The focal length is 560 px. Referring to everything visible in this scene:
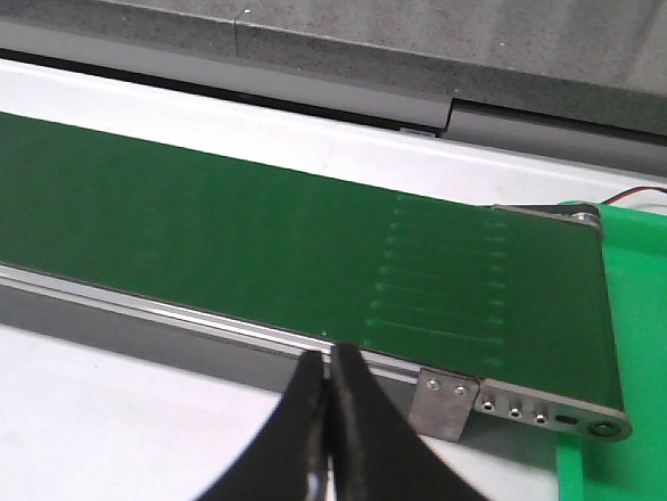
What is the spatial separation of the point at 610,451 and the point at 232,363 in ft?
0.801

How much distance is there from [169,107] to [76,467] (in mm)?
391

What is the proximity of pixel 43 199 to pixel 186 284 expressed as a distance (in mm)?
129

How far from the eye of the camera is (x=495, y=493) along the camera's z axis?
0.340 metres

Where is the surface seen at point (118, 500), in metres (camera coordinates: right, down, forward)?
(-0.122, 0.142, 0.322)

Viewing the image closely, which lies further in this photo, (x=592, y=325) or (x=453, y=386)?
(x=592, y=325)

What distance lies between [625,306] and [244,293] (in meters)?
0.299

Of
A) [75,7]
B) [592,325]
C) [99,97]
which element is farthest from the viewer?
[99,97]

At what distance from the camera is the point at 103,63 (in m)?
0.621

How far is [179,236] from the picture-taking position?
1.221ft

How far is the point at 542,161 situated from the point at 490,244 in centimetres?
23.3

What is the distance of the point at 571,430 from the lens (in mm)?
315

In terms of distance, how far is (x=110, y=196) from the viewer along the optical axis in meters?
0.394

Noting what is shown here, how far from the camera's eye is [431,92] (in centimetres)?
54.2

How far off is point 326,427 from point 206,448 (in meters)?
0.285

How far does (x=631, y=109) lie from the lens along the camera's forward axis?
50.9 cm

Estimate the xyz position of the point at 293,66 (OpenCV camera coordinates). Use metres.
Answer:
(-0.040, -0.183, 0.555)

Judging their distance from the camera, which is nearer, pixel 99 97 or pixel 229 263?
pixel 229 263

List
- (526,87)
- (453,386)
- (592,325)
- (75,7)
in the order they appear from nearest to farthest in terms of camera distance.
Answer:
(453,386)
(592,325)
(526,87)
(75,7)

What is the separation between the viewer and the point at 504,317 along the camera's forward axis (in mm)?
343

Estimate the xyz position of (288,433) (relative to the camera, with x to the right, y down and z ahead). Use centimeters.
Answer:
(-0.6, 2.6, 8.1)

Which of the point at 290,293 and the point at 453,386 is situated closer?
the point at 453,386

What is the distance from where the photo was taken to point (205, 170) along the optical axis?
421 mm
